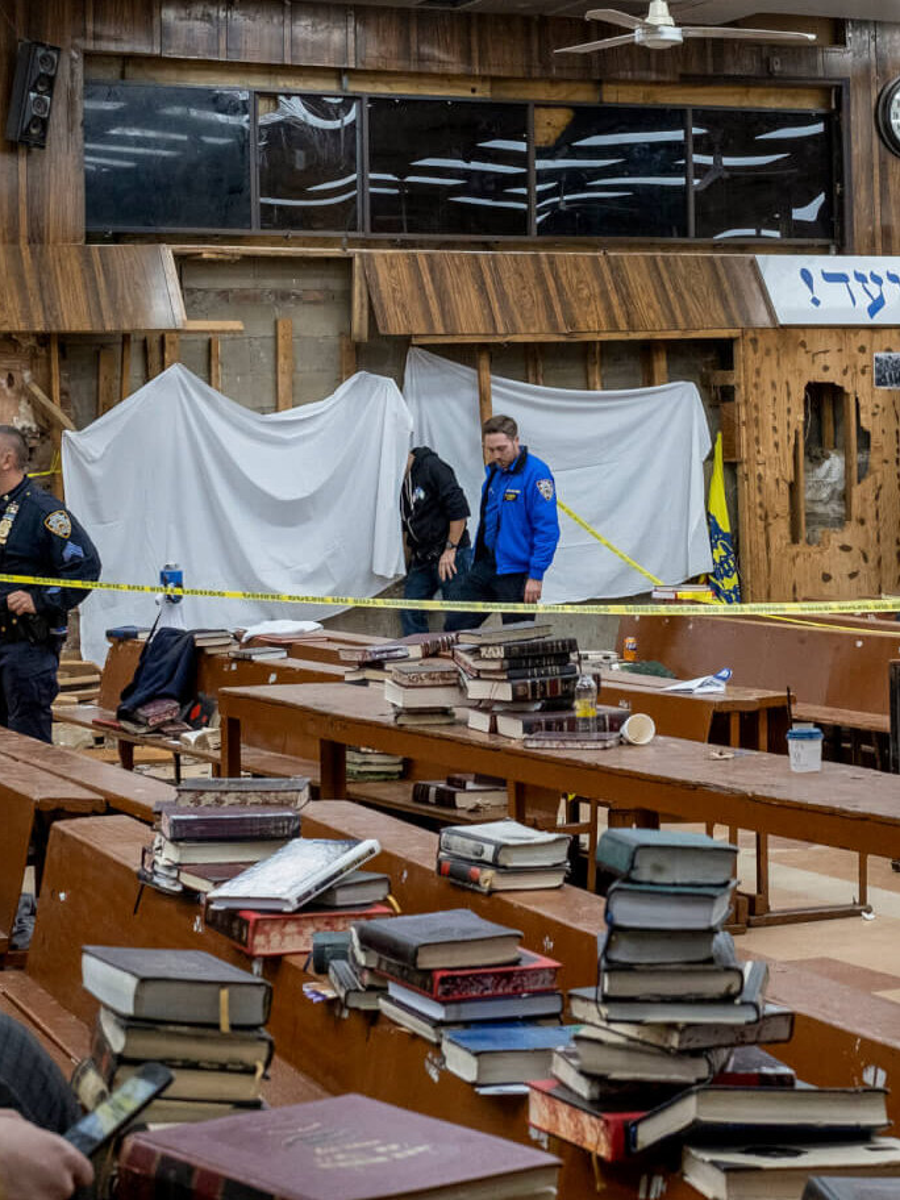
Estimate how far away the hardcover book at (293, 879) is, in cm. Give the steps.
Edges: (206, 900), (379, 845)
Real size ≈ 40.0 cm
Apparent size = √((379 − 206)² + (900 − 845)²) = 182 px
Focal length ≈ 1980 px
Depth = focal length × real size / apparent size = 1980 × 40.0 / 182 = 435.2 cm
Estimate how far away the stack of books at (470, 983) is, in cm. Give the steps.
Edges: (373, 981), (548, 958)
Real size ≈ 32.5 cm
Apparent size = √((548 − 373)² + (981 − 958)²) = 177 px
Depth = focal length × real size / apparent size = 1980 × 32.5 / 177 = 363.6 cm
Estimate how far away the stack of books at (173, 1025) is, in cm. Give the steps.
Edges: (76, 1070), (269, 1069)
Real size ≈ 28.9 cm
Apparent size = √((269 − 76)² + (1070 − 1069)²) = 193 px
Depth = focal length × real size / apparent size = 1980 × 28.9 / 193 = 296.5 cm
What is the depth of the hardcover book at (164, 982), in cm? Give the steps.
Edges: (82, 977), (272, 995)
Real size ≈ 28.6 cm
Apparent size = √((272 − 82)² + (995 − 977)²) = 191 px
Depth = focal length × real size / apparent size = 1980 × 28.6 / 191 = 296.5 cm
